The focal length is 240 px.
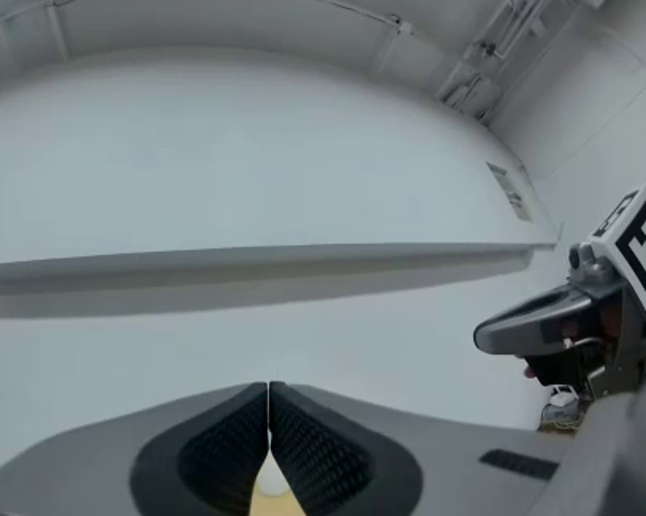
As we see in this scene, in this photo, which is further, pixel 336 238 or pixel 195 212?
pixel 336 238

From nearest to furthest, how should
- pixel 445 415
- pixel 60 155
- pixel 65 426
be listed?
pixel 65 426
pixel 60 155
pixel 445 415

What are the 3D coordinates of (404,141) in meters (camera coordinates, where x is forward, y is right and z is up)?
(1.616, 0.591, 0.804)

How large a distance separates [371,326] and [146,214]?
1.038 metres

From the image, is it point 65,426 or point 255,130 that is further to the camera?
point 255,130

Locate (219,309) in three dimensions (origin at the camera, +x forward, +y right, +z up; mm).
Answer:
(832, -387, -198)

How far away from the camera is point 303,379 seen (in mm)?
851

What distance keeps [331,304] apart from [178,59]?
6.304 ft

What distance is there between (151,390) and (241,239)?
625 millimetres

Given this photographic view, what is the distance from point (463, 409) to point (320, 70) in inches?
99.41

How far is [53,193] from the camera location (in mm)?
553

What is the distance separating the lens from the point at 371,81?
1997 millimetres

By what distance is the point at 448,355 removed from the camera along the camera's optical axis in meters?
1.201

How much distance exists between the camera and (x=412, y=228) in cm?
121.0

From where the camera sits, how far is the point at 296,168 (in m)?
1.070

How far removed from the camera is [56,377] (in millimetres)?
450

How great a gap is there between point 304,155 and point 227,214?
0.531m

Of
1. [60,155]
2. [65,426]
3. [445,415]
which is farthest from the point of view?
[445,415]

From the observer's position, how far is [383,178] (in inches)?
51.23

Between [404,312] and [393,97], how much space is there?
75.06 inches

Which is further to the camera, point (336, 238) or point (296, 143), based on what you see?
point (296, 143)

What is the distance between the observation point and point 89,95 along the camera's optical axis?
809mm

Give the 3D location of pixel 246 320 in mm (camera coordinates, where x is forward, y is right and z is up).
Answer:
(858, -286, -241)
